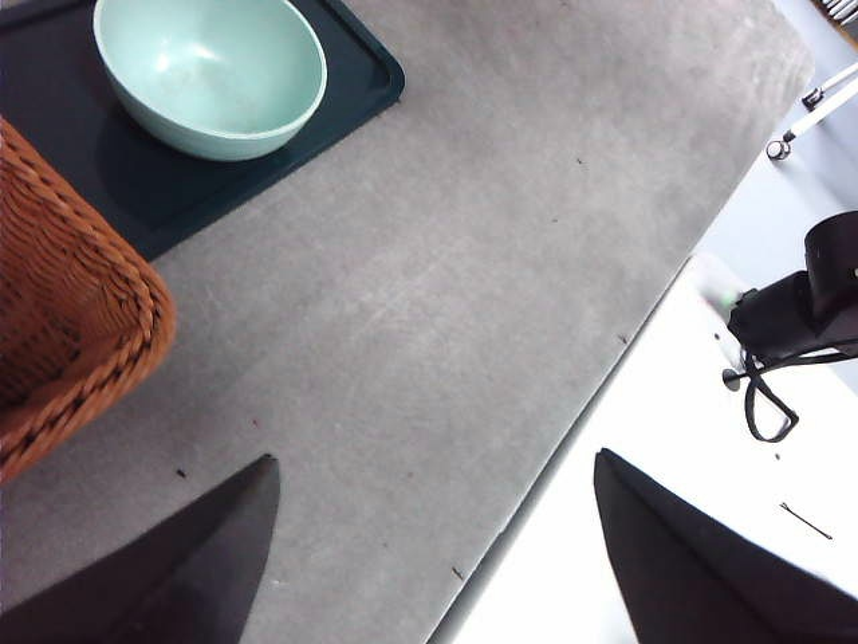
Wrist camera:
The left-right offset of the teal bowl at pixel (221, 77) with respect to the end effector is 14 centimeters left.
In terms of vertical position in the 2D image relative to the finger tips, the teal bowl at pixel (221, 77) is further up.
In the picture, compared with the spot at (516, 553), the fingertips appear higher.
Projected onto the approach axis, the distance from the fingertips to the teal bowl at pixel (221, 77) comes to 32 centimeters.
